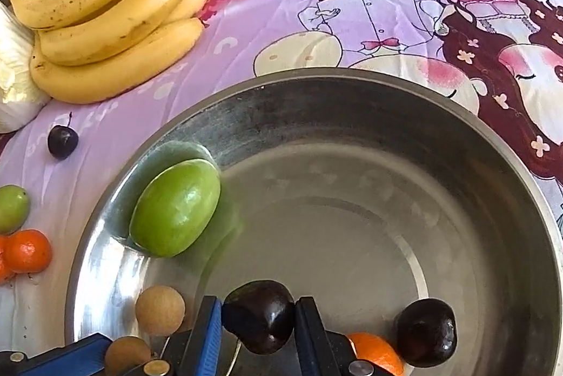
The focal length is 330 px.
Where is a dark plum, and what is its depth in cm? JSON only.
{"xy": [260, 322], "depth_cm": 11.4}
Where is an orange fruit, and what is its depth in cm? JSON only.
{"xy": [375, 351], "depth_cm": 11.0}
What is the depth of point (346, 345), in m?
0.093
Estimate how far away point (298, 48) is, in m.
0.209
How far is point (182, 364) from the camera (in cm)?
8.3
